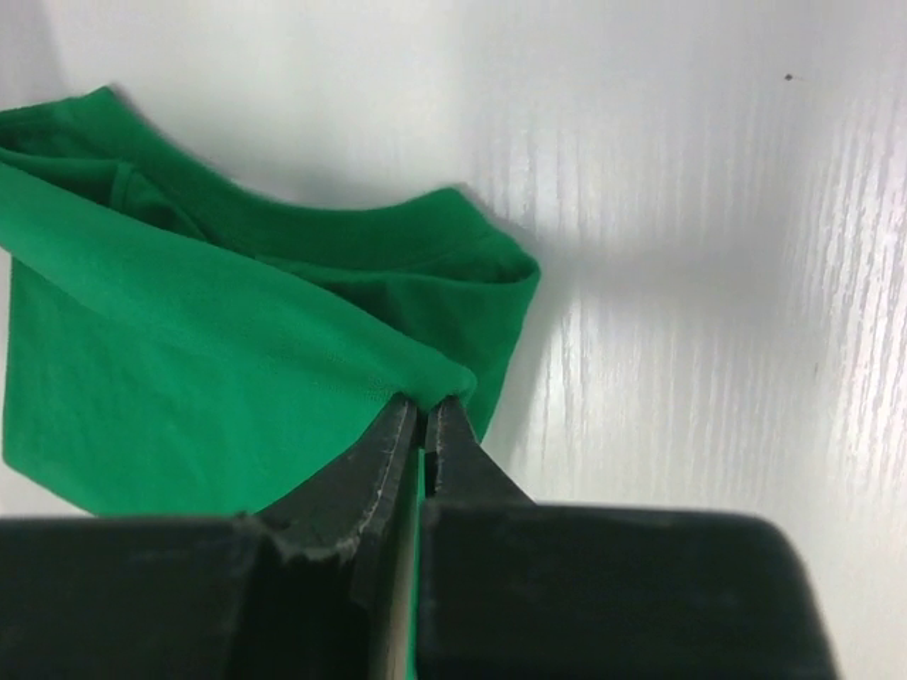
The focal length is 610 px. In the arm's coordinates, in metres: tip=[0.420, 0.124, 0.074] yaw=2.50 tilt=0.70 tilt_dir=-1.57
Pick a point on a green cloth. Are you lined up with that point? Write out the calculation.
Green cloth: pixel (228, 318)
Going straight down, the gripper lands at: (492, 349)
Gap right in the picture ≈ -0.066 m
Gap up in the picture ≈ 0.013 m
Picture right, in the arm's axes = (cos(yaw), sin(yaw)) = (cos(2.50), sin(2.50)) = (-0.801, 0.598)
Picture up, in the arm's axes = (-sin(yaw), cos(yaw)) = (-0.598, -0.801)
Move = gap right * picture right + gap up * picture up = -0.066 * (-0.801, 0.598) + 0.013 * (-0.598, -0.801) = (0.045, -0.050) m
Target = tip + move = (0.420, 0.124) + (0.045, -0.050) = (0.465, 0.074) m
Distance to move = sqrt(0.045^2 + (-0.050)^2) = 0.067 m
Lined up (within 0.02 m)? 0.067 >= 0.02, so no
